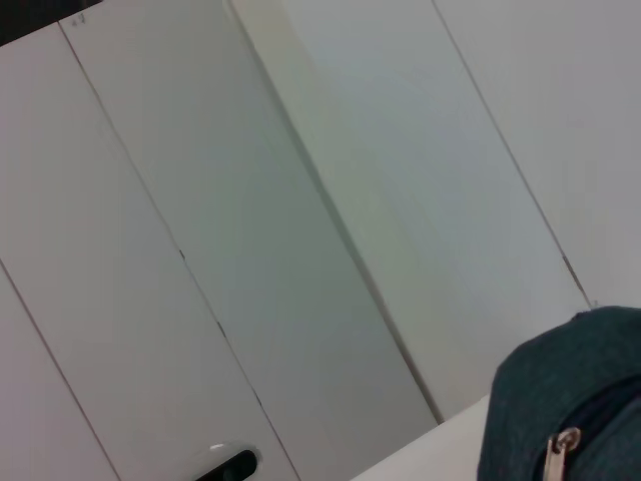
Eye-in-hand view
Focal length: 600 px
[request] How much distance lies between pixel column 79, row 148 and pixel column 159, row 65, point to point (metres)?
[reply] about 0.27 m
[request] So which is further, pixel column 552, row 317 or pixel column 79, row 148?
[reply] pixel column 79, row 148
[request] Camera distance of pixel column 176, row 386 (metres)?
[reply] about 1.47 m
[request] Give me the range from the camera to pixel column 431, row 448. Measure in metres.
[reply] about 0.81 m
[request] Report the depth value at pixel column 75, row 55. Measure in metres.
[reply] about 1.42 m
